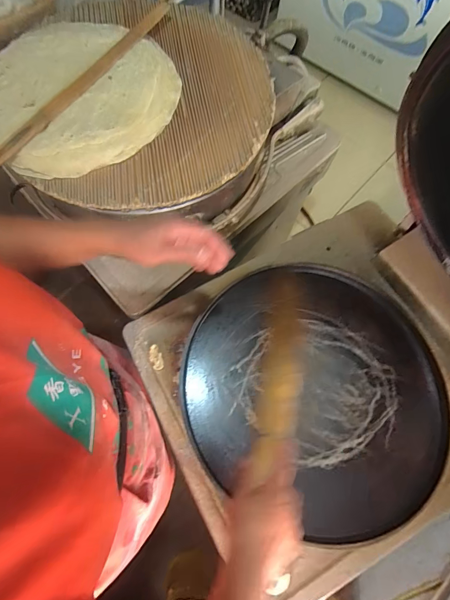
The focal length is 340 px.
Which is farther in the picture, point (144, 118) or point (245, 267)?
point (245, 267)

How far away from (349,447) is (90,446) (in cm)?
59.8

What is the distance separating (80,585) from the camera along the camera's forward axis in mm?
238

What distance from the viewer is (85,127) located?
2.057 ft

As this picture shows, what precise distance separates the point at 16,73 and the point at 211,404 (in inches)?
33.55

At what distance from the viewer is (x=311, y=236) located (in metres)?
0.94

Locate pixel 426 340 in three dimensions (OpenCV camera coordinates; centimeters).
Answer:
(43.3, 8.2, 80.7)

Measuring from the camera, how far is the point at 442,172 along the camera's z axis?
1.900 ft

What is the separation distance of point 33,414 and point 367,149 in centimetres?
226.1

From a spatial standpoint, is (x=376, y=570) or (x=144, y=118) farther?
(x=376, y=570)

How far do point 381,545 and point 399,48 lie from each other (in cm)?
219.4

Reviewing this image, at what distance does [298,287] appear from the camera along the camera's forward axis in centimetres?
81.9

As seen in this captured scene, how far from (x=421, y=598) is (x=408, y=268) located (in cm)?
71.7

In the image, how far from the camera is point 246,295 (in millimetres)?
799

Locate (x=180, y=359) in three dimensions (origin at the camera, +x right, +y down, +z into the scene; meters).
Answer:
(-0.109, 0.132, 0.788)

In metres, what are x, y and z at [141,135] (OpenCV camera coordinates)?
(-0.175, -0.341, 0.655)

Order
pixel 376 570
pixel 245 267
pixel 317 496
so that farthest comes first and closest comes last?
pixel 376 570 → pixel 245 267 → pixel 317 496

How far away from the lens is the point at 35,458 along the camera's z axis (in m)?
0.23

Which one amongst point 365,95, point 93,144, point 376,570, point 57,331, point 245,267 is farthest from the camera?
point 365,95

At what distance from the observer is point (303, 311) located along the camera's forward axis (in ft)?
2.66

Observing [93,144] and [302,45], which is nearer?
[93,144]

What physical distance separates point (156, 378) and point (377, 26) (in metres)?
2.11

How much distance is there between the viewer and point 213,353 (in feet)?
2.51
